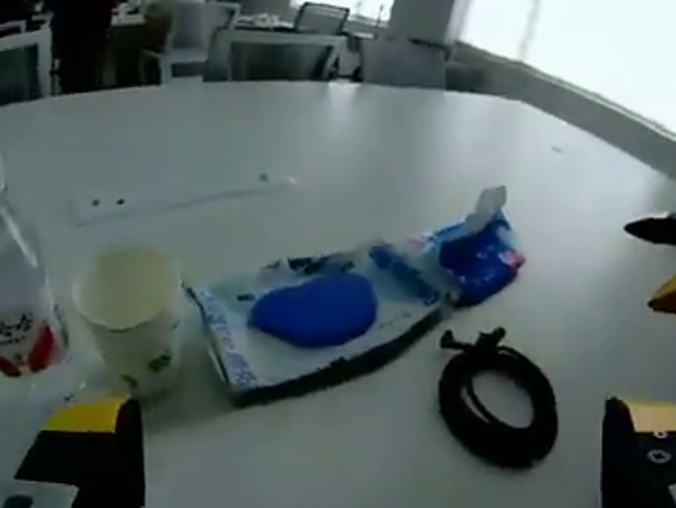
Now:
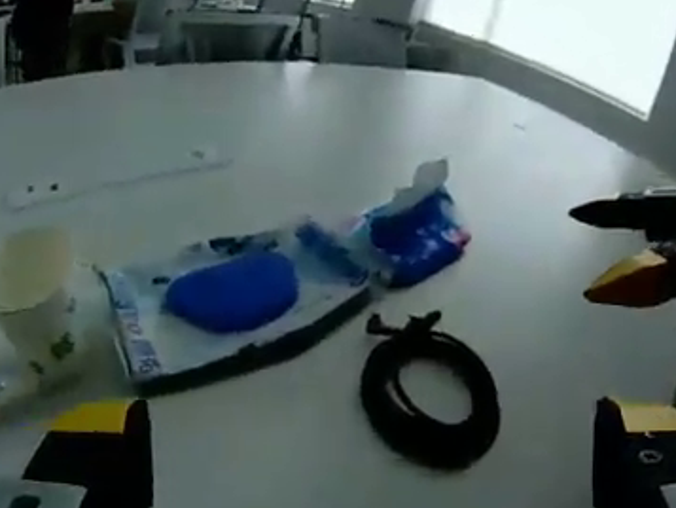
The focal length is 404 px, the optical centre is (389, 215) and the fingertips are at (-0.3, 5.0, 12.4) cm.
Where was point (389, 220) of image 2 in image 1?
[454, 244]
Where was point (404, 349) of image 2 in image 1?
[475, 362]
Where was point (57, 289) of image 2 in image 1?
[163, 307]
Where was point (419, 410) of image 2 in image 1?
[493, 416]
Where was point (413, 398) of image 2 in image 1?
[487, 405]
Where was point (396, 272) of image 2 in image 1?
[463, 292]
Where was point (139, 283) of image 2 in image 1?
[226, 300]
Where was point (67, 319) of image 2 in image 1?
[169, 336]
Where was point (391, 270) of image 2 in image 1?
[458, 290]
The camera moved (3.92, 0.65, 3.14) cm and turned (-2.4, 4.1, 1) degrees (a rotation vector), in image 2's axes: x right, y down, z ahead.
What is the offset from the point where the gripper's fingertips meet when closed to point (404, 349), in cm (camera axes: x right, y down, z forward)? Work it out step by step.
Match in image 1: (475, 362)
Lens distortion: too large to triangulate
Depth ≈ 29.2 cm
Right of the camera ≈ 1.1 cm
Down from the camera ≈ 10.1 cm
Offset = (right, down, depth) - fingertips = (1.1, 10.1, 29.2) - (-0.3, 5.0, 12.4) = (1.4, 5.1, 16.8) cm
Between the fingers? no
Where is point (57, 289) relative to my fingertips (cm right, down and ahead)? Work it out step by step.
Match in image 1: (163, 307)
Lens distortion: too large to triangulate
Depth ≈ 16.5 cm
Right of the camera ≈ -18.5 cm
Down from the camera ≈ 4.1 cm
Offset = (right, down, depth) - fingertips = (-18.5, 4.1, 16.5) - (-0.3, 5.0, 12.4) = (-18.2, -0.9, 4.1) cm
Between the fingers? no
